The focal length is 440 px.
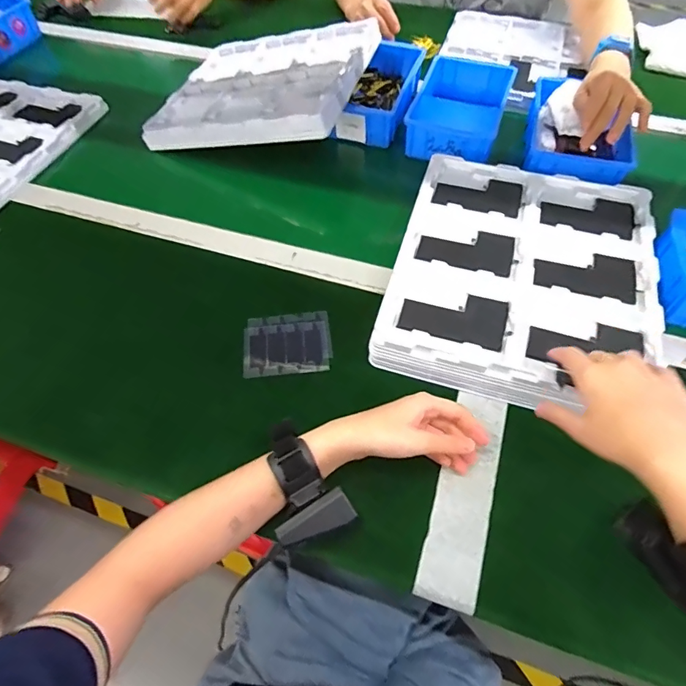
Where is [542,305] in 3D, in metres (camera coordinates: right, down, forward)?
(0.211, -0.040, 0.460)

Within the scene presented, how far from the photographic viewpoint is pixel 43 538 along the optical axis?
43.53 inches

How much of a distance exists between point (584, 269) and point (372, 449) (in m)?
0.32

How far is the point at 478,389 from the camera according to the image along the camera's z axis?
1.438 ft

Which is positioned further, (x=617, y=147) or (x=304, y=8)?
(x=304, y=8)

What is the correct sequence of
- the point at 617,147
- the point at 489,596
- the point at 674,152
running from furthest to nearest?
the point at 674,152 → the point at 617,147 → the point at 489,596

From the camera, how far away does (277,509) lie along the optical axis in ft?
1.23

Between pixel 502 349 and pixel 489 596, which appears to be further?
pixel 502 349

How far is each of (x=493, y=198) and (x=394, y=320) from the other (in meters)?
0.23

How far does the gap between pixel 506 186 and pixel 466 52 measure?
417 millimetres

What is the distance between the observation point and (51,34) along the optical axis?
3.061ft

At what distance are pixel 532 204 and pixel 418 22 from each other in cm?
61.9

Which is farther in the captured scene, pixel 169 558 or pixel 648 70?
pixel 648 70

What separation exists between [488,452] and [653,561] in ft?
0.51

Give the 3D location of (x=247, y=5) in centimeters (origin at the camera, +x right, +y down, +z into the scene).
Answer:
(-20.6, -72.6, 93.7)

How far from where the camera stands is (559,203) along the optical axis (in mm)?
545

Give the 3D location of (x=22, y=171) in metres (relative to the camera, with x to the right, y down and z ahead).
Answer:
(-0.493, -0.264, 0.670)

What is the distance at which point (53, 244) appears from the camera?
61.9 cm

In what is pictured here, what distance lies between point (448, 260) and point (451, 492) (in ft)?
0.82

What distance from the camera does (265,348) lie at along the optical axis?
497 mm

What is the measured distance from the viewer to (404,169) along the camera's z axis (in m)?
0.69

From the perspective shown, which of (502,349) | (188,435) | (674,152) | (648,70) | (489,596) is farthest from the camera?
(648,70)

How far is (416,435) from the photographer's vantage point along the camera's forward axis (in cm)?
37.0
